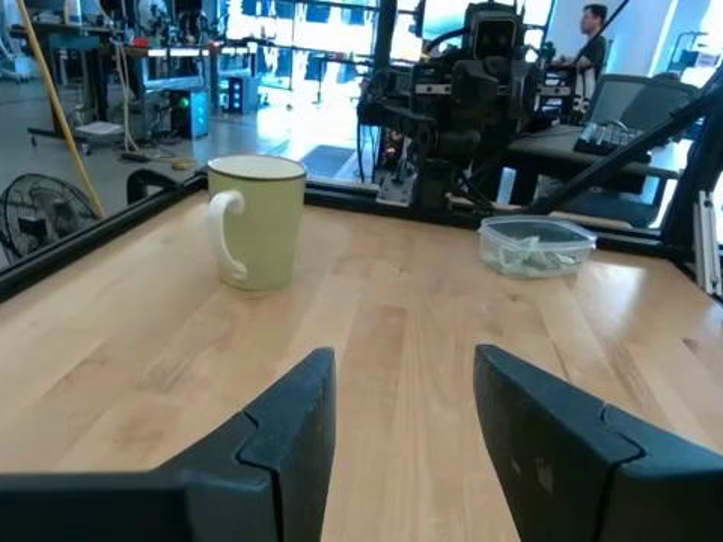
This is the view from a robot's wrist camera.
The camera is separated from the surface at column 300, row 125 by 4.96 meters.
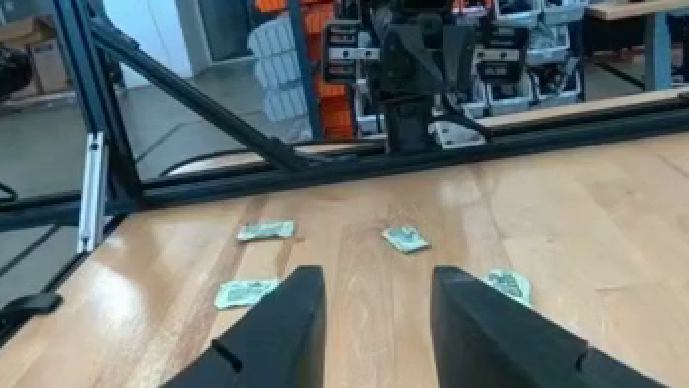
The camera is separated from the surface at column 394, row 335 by 0.44 meters.
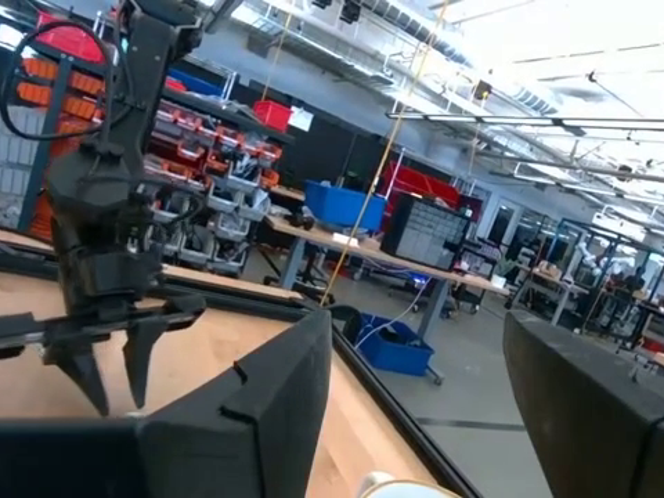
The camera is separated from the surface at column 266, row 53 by 4.81 meters.
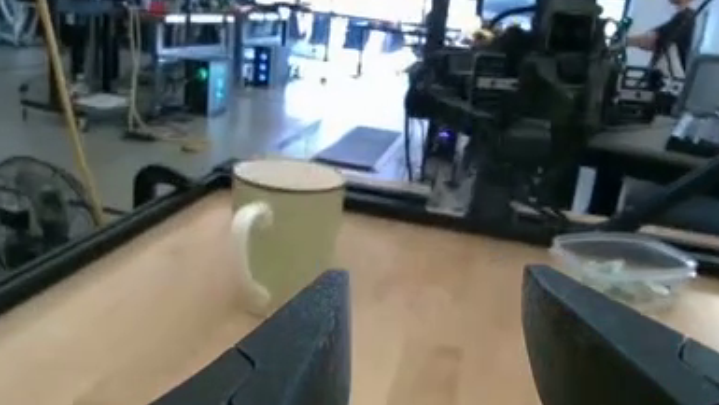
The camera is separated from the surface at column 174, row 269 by 0.58 meters.
